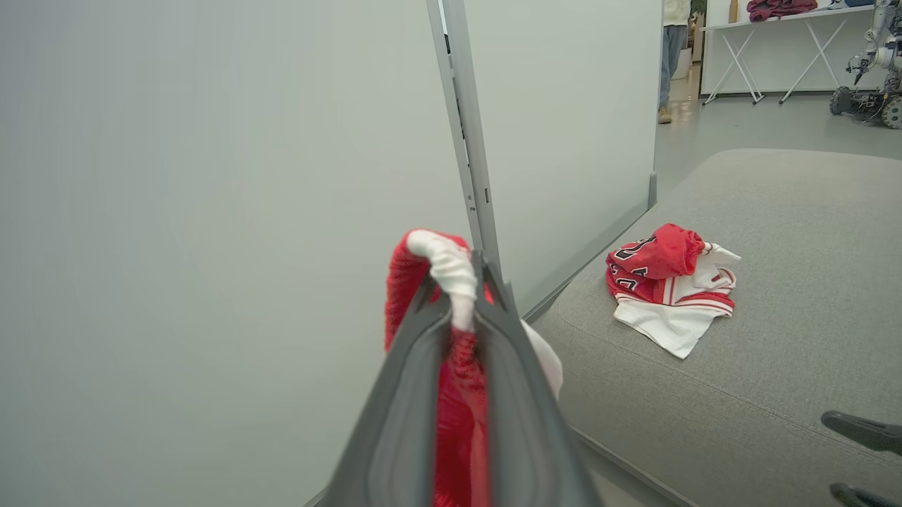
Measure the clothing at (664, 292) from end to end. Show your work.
True size ≈ 17.3 cm
Opposite edges: (640, 332), (699, 237)
Apparent size = sqrt((699 - 640)^2 + (332 - 237)^2) = 112 px
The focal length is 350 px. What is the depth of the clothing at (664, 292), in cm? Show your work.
Depth = focal length * true size / apparent size = 350 * 17.3 / 112 = 54.1 cm
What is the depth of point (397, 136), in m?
0.617
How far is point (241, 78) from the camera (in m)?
0.434
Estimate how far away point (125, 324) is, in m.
0.412
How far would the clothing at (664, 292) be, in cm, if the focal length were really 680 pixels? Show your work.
Depth = focal length * true size / apparent size = 680 * 17.3 / 112 = 105.0 cm
